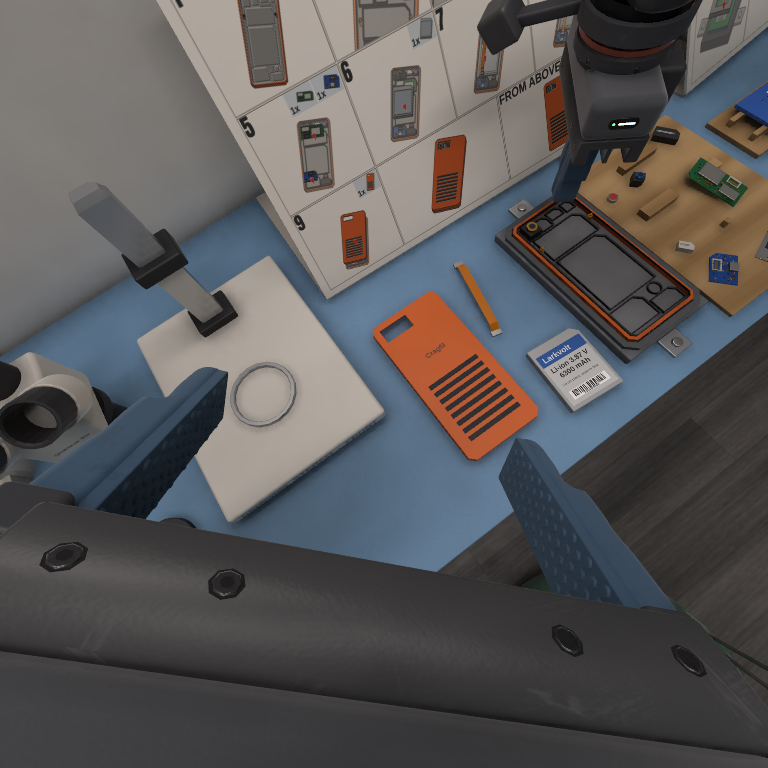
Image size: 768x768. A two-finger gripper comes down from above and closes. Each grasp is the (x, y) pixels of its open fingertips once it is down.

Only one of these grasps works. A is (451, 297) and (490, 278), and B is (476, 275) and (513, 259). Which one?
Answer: A

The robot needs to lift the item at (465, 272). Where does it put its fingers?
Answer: [[463, 302], [489, 291]]

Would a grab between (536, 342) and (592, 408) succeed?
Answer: Yes

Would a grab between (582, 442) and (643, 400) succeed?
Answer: No

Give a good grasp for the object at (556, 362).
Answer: [[547, 333], [597, 408]]

